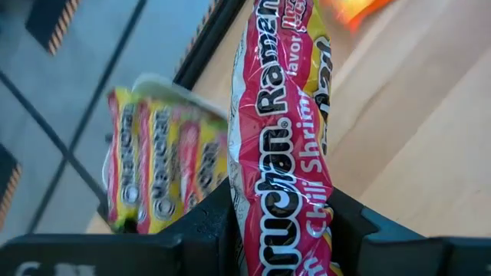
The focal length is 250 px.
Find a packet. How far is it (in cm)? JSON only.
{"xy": [123, 185], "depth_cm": 23.1}
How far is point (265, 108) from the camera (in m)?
0.073
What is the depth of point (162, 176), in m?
0.221
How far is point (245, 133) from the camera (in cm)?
7.3
